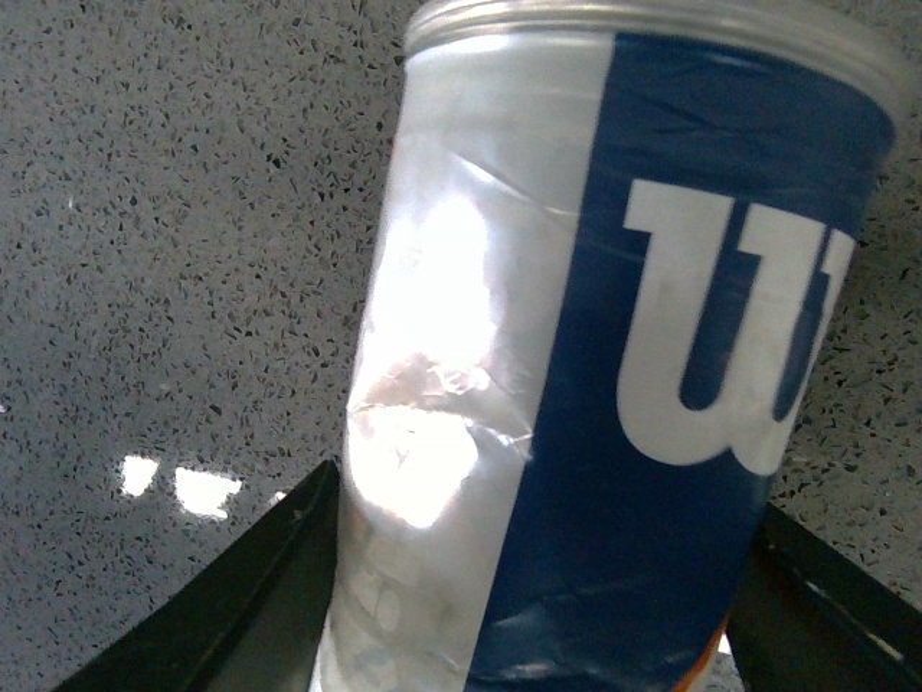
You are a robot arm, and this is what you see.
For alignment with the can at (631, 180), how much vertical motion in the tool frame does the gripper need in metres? up: 0.054 meters
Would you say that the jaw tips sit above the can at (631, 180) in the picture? no
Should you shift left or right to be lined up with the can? right
